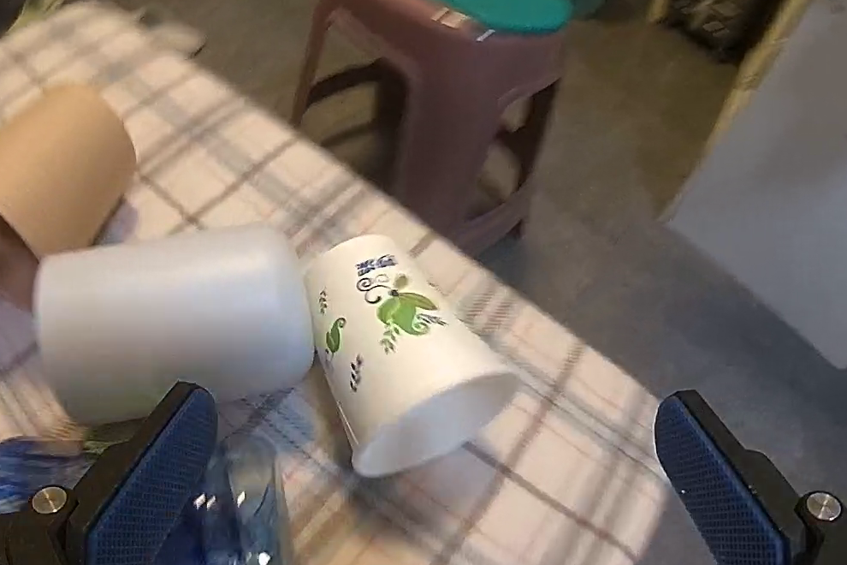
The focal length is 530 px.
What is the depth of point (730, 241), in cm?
103.9
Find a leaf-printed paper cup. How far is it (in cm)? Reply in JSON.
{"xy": [412, 378], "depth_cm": 17.6}
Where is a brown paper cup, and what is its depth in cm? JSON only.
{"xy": [42, 185], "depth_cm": 18.0}
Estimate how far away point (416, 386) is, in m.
0.173
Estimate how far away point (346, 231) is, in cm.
28.9
